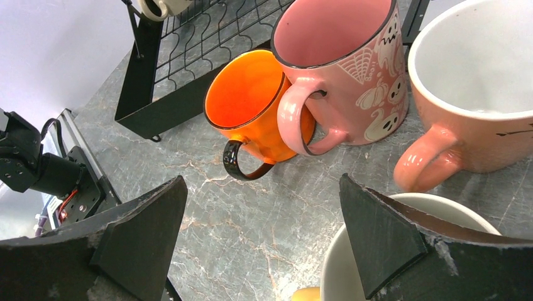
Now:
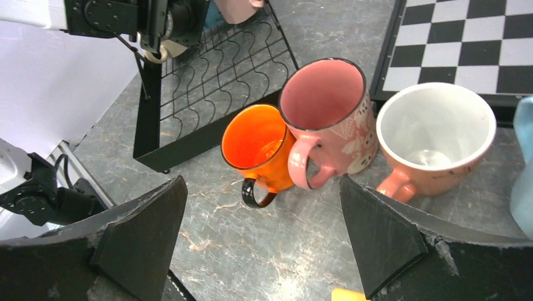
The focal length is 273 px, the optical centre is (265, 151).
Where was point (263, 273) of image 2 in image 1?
[250, 261]
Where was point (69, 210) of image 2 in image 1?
[53, 177]
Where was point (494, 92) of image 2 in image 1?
out of view
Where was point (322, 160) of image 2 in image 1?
[329, 120]
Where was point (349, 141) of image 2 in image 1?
[366, 88]
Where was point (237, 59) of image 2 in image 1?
[241, 11]
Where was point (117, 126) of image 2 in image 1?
[115, 92]
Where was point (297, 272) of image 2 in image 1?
[291, 263]
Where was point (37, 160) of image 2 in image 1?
[15, 119]
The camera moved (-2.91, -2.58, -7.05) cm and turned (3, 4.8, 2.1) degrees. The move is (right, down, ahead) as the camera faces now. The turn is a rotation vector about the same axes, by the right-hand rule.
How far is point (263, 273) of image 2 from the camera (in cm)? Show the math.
Same point in image 1: (250, 261)
Lens distortion: small
Corrected for the turn = (250, 261) rotated by (-3, -4.8, -2.1) degrees = (231, 280)
Disparity in x = 231 - 263 = -32 px
Pixels from centre = 231 - 265 = -34 px
Depth = (focal length * move right - pixels from centre * move ahead) / disparity = (273 * (-2.91) - (-34) * (-7.05)) / (-32) = (-794.43 - 239.7) / (-32) = -1034.13 / (-32) = 32.3 cm
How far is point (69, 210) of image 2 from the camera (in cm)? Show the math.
Same point in image 1: (53, 177)
Lens distortion: small
Corrected for the turn = (53, 177) rotated by (-3, -4.8, -2.1) degrees = (13, 203)
Disparity in x = 13 - 69 = -56 px
Pixels from centre = 13 - 265 = -252 px
Depth = (focal length * move right - pixels from centre * move ahead) / disparity = (273 * (-2.91) - (-252) * (-7.05)) / (-56) = (-794.43 - 1776.6) / (-56) = -2571.03 / (-56) = 45.9 cm
